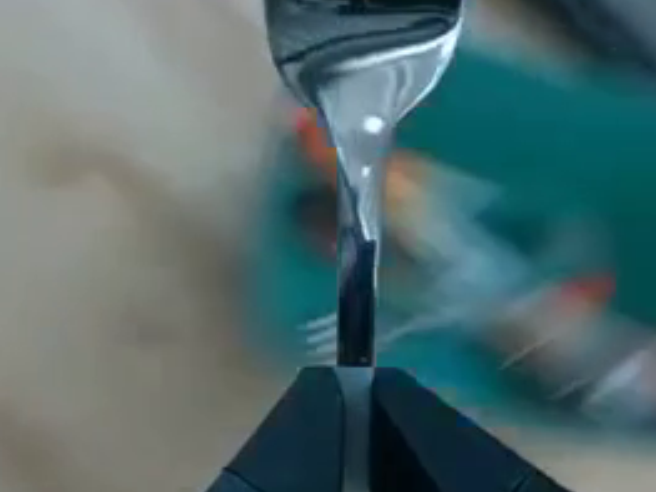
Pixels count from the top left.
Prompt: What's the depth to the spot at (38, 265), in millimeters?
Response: 321 mm

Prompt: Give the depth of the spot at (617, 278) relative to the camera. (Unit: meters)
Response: 0.399 m

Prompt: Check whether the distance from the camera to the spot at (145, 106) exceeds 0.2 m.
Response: yep

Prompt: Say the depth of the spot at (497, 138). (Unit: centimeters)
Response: 38.1 cm

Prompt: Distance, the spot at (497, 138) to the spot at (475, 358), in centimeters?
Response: 10.1 cm

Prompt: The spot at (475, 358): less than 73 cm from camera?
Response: yep

